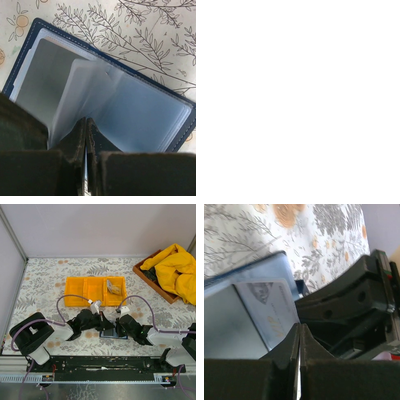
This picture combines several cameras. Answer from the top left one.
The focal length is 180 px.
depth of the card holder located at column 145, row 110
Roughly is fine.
142 millimetres
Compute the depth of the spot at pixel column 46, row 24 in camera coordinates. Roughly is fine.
157 millimetres
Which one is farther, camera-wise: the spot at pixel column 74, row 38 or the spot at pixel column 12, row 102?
The spot at pixel column 74, row 38
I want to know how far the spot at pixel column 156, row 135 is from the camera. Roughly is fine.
141 millimetres
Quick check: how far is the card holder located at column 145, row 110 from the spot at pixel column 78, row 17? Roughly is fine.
96 millimetres
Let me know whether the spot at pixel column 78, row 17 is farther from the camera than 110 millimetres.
Yes
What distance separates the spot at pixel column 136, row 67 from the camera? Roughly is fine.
145 millimetres
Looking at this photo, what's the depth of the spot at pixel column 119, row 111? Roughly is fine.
147 millimetres
